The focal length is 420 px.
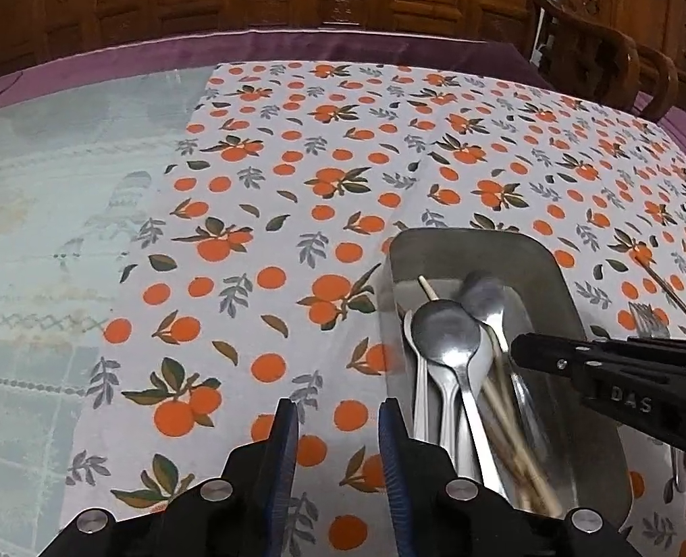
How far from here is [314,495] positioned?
210mm

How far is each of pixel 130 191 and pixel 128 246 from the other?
83mm

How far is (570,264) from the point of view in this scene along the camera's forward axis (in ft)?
1.11

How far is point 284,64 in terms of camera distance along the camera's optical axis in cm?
57.9

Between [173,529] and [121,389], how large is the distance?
214 mm

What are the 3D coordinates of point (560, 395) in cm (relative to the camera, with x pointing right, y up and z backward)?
(14.7, -7.6, -24.5)

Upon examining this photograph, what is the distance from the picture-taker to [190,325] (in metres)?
0.28

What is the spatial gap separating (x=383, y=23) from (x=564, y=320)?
3.724ft

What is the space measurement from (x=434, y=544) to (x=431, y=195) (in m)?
0.34

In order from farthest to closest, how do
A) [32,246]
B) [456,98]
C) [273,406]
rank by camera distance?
[456,98] → [32,246] → [273,406]

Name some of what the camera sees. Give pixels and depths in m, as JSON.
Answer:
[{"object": "steel tray", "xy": [475, 240], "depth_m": 0.282}, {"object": "fork", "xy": [643, 317], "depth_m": 0.306}]

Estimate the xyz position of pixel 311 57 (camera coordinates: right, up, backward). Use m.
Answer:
(-0.073, 0.527, -0.888)

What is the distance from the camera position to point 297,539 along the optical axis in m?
0.19

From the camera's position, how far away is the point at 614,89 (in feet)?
2.21

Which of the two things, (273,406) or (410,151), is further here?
(410,151)

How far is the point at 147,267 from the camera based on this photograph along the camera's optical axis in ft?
1.01

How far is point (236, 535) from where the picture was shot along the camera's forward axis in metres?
0.07

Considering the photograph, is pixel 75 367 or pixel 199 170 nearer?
pixel 75 367
